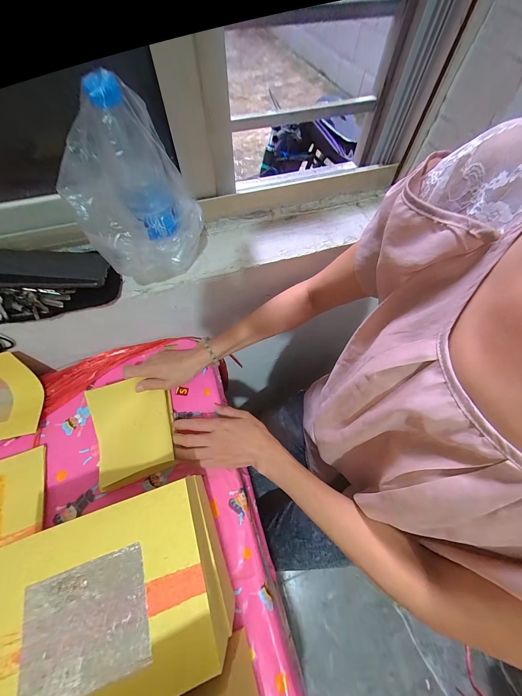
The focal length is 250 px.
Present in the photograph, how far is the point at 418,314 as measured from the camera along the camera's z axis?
22.5 cm

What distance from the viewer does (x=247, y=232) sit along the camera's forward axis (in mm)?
471

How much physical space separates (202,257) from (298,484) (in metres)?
0.389

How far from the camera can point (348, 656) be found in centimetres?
83.2

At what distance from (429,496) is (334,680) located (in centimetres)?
112.7

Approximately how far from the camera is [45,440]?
417 mm

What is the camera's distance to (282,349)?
779 millimetres

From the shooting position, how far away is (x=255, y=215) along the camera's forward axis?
1.505 feet

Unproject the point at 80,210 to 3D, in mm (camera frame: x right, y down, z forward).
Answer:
(-203, -155, 283)

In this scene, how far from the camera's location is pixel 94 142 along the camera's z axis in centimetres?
26.6

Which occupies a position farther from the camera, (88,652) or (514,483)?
(88,652)

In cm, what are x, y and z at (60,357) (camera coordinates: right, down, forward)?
(-37.4, 1.8, 46.8)

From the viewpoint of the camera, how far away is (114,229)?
11.21 inches

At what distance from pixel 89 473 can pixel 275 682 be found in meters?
0.363

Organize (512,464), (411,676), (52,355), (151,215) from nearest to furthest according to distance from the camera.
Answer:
(512,464) → (151,215) → (52,355) → (411,676)

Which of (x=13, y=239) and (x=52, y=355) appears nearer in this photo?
(x=13, y=239)

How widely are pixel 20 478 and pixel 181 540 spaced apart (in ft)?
1.032

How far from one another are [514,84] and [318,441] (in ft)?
1.698

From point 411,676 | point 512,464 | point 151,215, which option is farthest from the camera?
point 411,676

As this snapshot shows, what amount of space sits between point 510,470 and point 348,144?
153.8cm

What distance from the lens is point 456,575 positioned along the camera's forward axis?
0.225m

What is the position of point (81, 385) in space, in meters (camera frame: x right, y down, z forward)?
(-0.327, 0.068, 0.459)

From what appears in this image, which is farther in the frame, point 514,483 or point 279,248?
point 279,248
